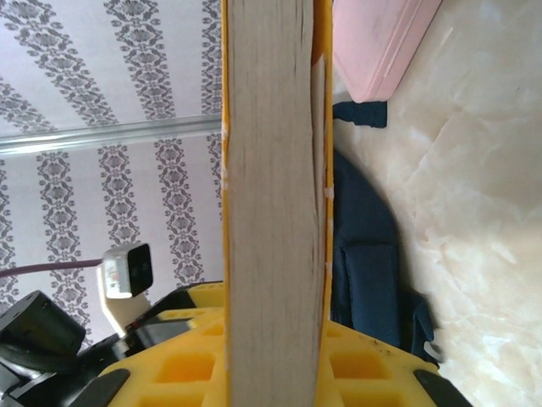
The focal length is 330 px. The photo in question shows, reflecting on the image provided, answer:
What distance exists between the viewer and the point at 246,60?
5.6cm

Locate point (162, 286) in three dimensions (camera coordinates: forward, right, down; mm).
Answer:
(792, -260, 188)

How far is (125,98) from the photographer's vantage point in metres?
0.69

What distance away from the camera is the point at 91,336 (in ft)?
2.43

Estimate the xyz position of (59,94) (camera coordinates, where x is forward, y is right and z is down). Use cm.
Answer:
(62.1, -39.9, -21.2)

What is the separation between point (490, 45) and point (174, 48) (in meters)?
0.51

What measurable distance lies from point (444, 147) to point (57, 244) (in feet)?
2.68

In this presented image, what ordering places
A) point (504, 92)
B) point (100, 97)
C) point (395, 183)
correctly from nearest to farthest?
point (504, 92) → point (395, 183) → point (100, 97)

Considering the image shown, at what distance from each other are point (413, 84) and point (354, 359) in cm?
22.3

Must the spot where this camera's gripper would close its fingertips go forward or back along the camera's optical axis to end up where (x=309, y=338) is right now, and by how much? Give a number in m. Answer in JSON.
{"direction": "back", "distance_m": 0.036}

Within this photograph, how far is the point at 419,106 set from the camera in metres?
0.24

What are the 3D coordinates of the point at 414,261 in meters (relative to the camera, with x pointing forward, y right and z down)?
(0.272, 0.117, 0.045)

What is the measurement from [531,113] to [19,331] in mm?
378

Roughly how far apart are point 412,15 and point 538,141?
0.10m

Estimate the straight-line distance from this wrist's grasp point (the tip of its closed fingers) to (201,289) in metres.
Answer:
0.25

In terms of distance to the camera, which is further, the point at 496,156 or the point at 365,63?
the point at 365,63

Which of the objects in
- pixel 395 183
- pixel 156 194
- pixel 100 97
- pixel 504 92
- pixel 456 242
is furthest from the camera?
pixel 156 194

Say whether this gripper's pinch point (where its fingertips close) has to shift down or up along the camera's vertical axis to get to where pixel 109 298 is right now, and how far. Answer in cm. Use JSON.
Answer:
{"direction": "down", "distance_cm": 4.4}

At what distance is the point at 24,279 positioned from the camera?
0.73 meters

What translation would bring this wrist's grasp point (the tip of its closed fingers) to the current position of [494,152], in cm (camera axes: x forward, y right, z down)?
(9.2, 12.4, -6.6)

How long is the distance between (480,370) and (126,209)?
2.508 feet

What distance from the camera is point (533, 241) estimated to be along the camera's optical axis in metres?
0.17

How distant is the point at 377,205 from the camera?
305 millimetres

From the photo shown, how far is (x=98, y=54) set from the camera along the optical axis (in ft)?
1.75

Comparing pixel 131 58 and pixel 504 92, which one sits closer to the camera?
pixel 504 92

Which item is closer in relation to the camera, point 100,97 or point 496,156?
point 496,156

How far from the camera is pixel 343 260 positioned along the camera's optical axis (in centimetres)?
31.7
